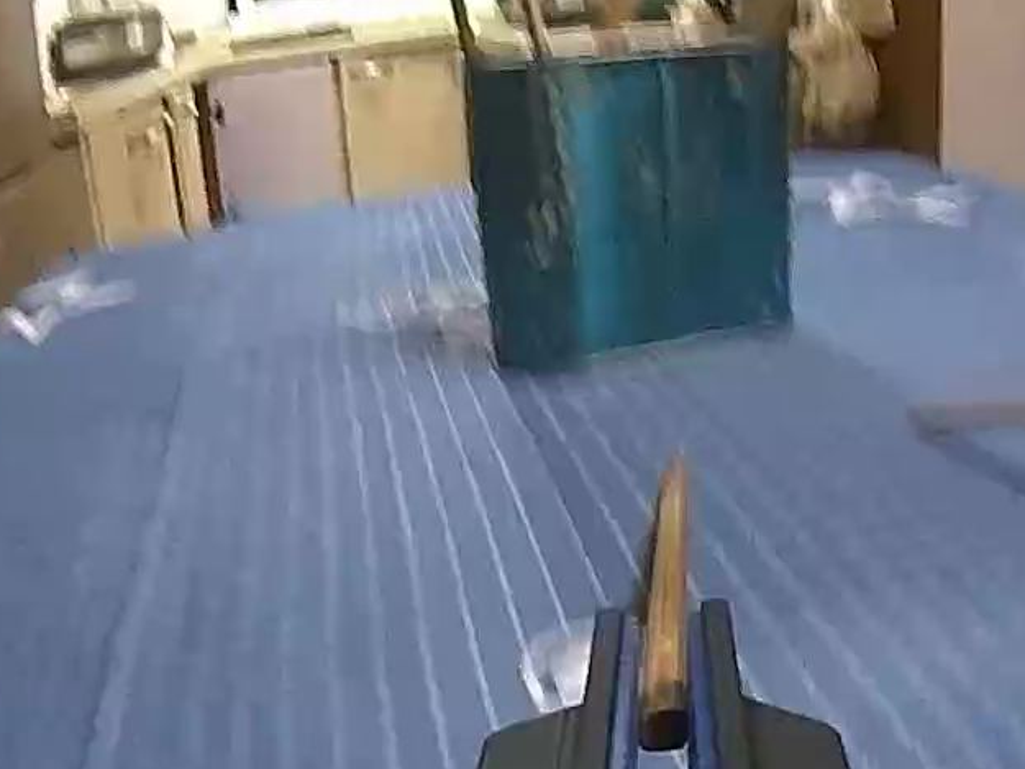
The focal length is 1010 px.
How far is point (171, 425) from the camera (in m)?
0.408
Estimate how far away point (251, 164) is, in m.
2.834
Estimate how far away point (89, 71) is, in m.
2.597
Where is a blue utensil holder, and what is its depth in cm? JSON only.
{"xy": [635, 215], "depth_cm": 42.5}
